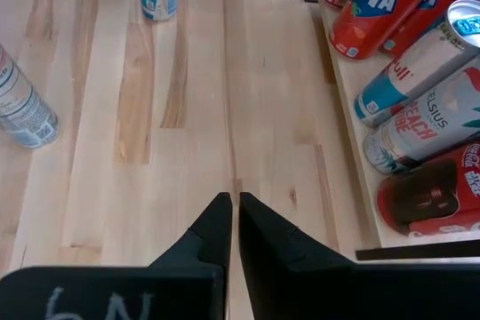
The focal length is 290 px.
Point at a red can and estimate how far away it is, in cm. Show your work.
Position in the image: (437, 199)
Edge pixels: (435, 157), (443, 233)
Size in pixels = sqrt((443 - 435)^2 + (233 - 157)^2) = 76 px
Physical size: about 6.5 cm
Distance = focal length * physical size / size in pixels = 290 * 6.5 / 76 = 24.8 cm
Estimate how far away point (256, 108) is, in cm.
38.6
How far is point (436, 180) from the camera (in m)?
0.229
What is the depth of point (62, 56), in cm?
38.4
